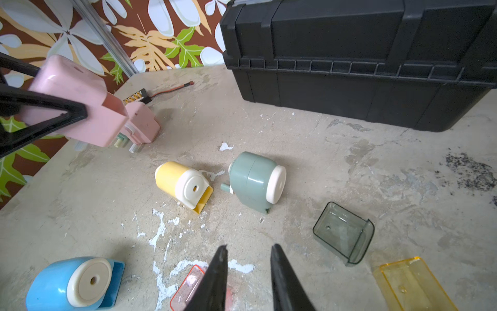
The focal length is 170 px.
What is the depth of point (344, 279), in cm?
21.2
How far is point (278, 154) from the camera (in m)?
0.335
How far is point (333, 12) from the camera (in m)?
0.233
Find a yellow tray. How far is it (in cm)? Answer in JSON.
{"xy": [411, 283], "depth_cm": 19.5}
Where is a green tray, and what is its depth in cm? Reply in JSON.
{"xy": [343, 234], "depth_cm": 23.6}
